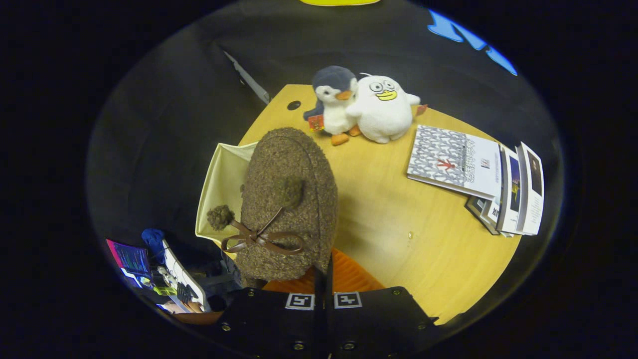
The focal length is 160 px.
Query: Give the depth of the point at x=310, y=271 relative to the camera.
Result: 10.0 centimetres
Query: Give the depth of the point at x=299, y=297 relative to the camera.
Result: 6.3 centimetres
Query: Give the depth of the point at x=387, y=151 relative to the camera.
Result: 41.4 centimetres
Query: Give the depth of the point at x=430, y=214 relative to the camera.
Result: 33.8 centimetres
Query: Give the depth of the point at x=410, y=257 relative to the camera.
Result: 32.1 centimetres
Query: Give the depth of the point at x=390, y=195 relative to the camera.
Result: 38.2 centimetres
